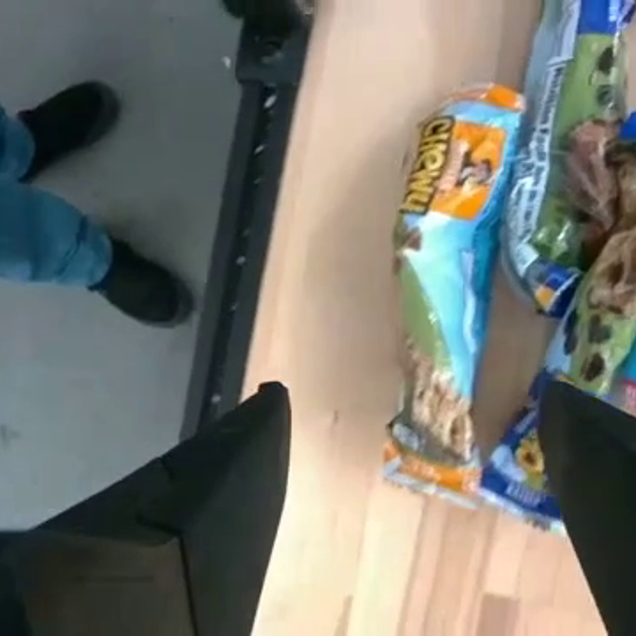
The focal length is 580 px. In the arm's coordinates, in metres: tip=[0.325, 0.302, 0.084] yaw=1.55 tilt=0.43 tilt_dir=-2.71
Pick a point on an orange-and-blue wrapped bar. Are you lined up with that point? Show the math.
Orange-and-blue wrapped bar: pixel (442, 336)
Going straight down, the gripper lands at: (451, 380)
Error right in the image ≈ -0.003 m
Error up in the image ≈ 0.013 m
Image right, in the arm's axes = (cos(yaw), sin(yaw)) = (cos(1.55), sin(1.55)) = (0.021, 1.000)
Image up, in the arm's axes = (-sin(yaw), cos(yaw)) = (-1.000, 0.021)
Move = error right × image right + error up × image up = -0.003 × (0.021, 1.000) + 0.013 × (-1.000, 0.021) = (-0.013, -0.003) m
Target = tip + move = (0.325, 0.302) + (-0.013, -0.003) = (0.312, 0.299) m
Length of the move = √((-0.013)² + (-0.003)²) = 0.013 m
Lined up (within 0.02 m)? 0.013 < 0.02, so yes
